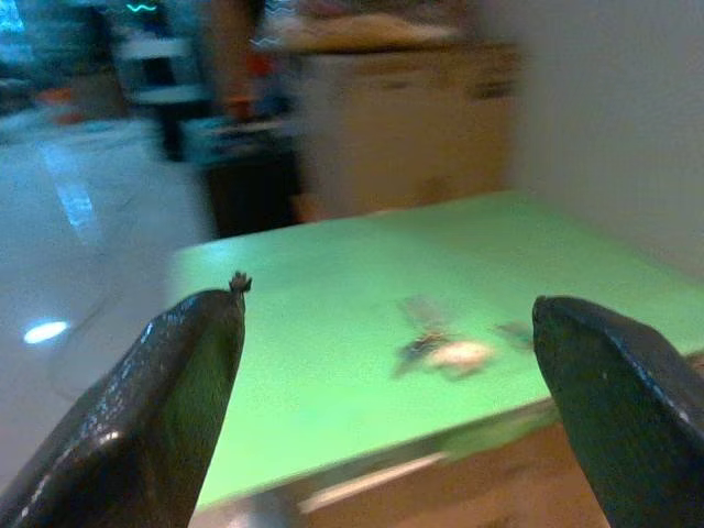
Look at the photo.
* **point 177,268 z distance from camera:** 0.66 metres
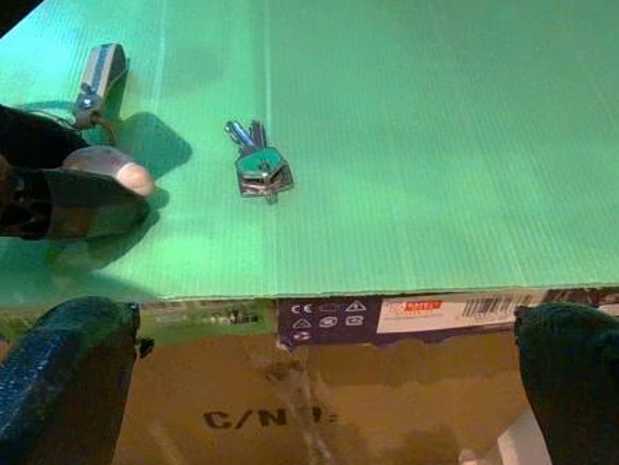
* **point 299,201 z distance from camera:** 0.25 metres
